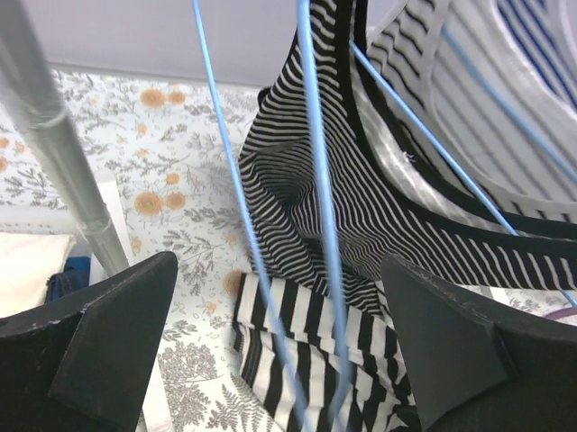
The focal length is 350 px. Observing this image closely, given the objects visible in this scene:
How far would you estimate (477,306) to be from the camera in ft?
0.29

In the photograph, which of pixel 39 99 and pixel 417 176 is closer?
pixel 39 99

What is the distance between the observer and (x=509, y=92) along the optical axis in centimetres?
28.4

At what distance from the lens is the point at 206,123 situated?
2.032 feet

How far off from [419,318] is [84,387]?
0.310ft

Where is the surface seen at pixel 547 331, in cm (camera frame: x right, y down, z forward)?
(5.3, 2.2, 6.9)

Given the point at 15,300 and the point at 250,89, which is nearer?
the point at 15,300

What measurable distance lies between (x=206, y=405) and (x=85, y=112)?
487mm

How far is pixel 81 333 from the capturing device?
0.08 meters

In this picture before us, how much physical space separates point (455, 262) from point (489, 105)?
0.14 m

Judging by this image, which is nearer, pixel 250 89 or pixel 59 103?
pixel 59 103

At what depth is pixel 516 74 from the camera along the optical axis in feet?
0.91

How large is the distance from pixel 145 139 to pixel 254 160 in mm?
270

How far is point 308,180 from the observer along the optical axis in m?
0.43

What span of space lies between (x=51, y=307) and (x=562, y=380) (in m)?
0.11

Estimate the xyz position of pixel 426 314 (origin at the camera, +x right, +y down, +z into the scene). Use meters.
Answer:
(0.044, 0.029, 0.105)

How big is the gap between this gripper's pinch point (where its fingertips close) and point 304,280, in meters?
0.37

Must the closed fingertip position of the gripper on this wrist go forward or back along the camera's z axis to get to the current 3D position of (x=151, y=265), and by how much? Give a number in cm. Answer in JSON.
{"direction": "back", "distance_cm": 2.5}

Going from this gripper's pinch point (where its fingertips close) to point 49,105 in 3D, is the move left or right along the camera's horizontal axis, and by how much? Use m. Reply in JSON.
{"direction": "left", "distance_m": 0.093}

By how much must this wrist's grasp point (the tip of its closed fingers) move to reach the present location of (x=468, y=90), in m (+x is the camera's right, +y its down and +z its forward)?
(0.161, -0.128, 0.151)

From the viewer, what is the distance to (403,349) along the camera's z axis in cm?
12.7

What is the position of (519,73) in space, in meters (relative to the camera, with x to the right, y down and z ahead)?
(0.188, -0.115, 0.275)

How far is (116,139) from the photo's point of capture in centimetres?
56.6

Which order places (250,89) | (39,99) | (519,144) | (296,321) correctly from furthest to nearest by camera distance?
1. (250,89)
2. (296,321)
3. (519,144)
4. (39,99)

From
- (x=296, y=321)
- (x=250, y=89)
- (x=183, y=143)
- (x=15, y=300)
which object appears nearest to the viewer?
(x=15, y=300)

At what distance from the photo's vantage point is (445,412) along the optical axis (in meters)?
0.09

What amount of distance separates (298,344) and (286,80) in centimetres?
35.0
